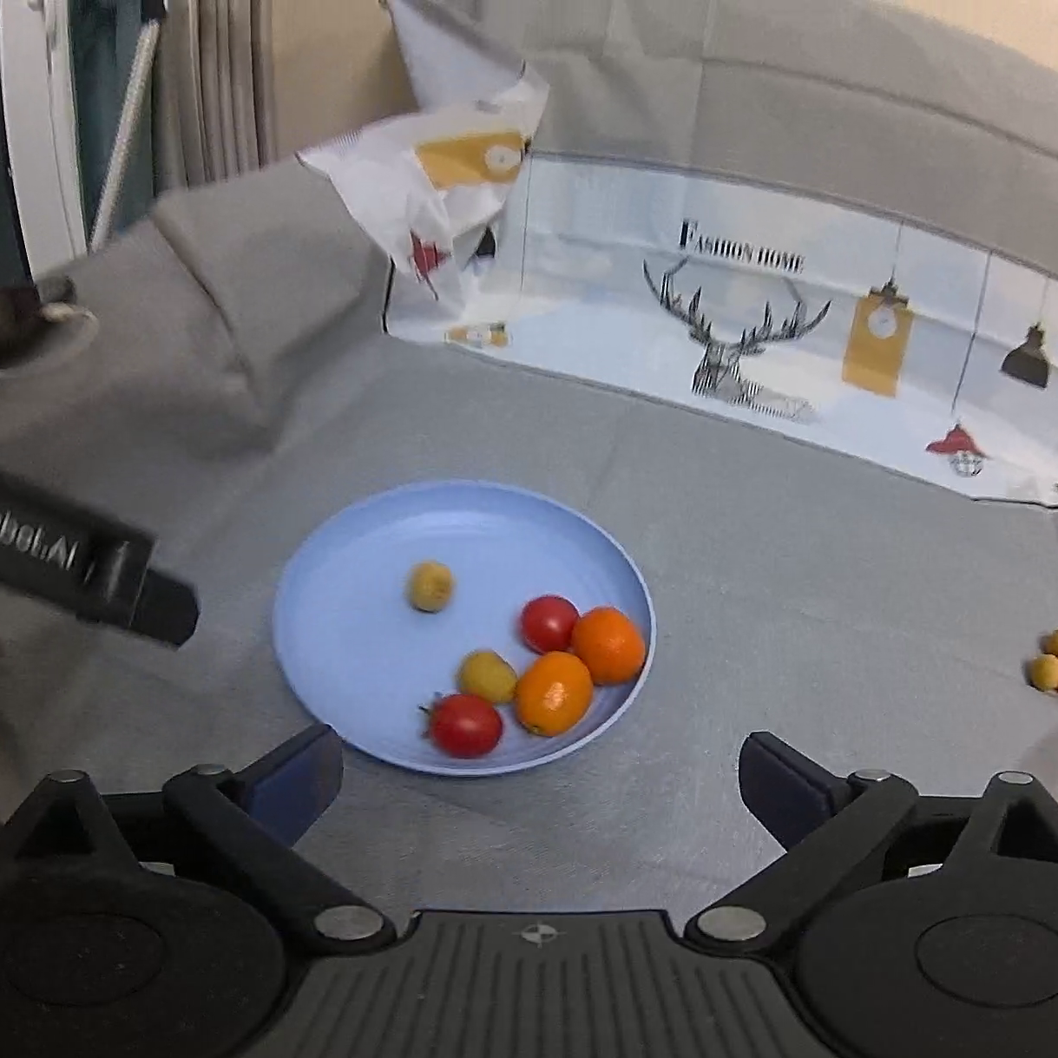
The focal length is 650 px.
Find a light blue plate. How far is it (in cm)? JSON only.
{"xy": [362, 660], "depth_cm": 31.8}
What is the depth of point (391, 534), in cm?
37.5
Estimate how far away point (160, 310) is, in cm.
32.5
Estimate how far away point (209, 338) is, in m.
0.35
